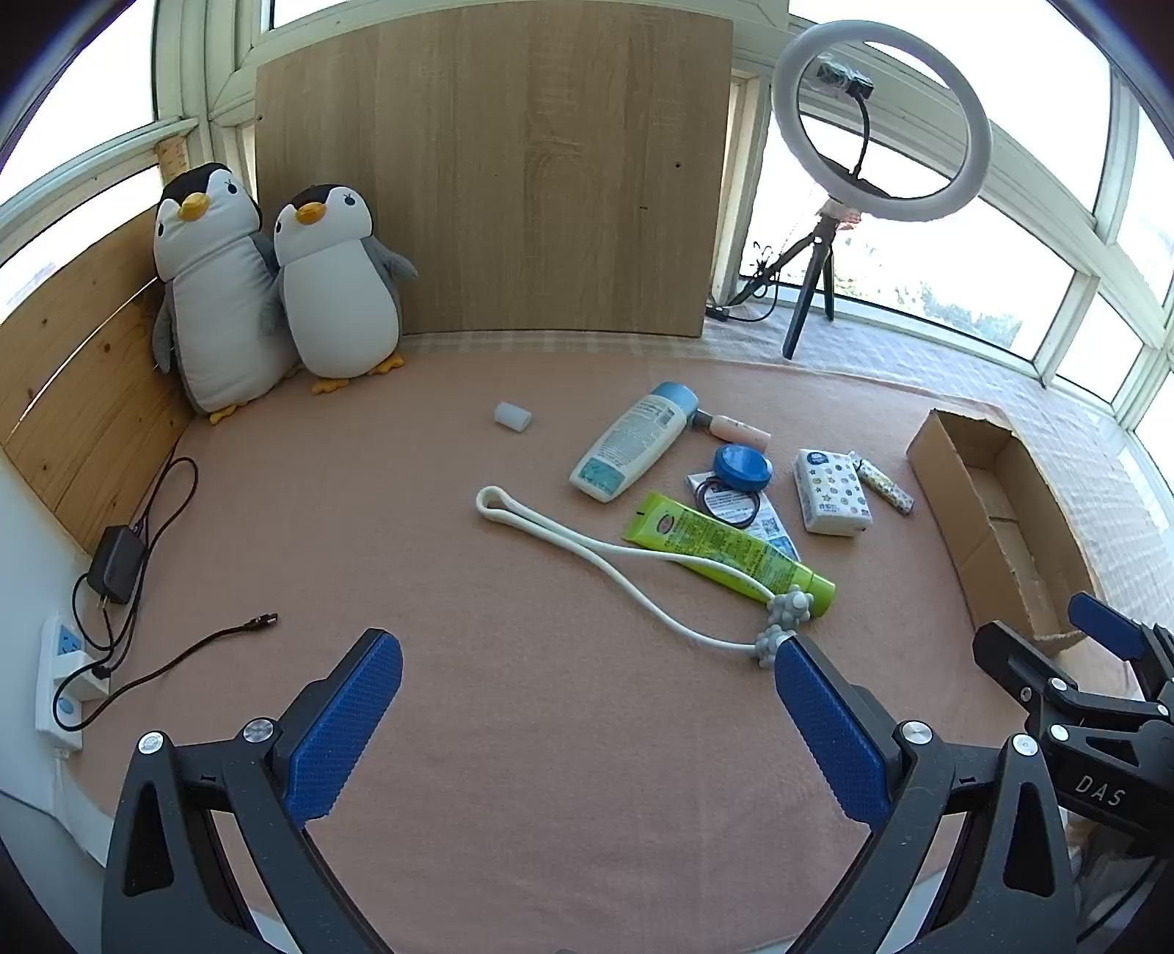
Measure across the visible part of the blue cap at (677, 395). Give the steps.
Real size: about 4.0 cm
Edge pixels: (660, 383), (697, 409)
Size in pixels = sqrt((697 - 660)^2 + (409 - 383)^2) = 45 px
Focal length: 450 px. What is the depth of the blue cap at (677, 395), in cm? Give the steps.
Depth = focal length * real size / size in pixels = 450 * 4.0 / 45 = 40.0 cm
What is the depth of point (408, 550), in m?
0.309
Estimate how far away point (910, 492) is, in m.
0.373
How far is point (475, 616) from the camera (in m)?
0.281
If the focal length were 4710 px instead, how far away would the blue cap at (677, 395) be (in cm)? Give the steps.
Depth = focal length * real size / size in pixels = 4710 * 4.0 / 45 = 418.7 cm
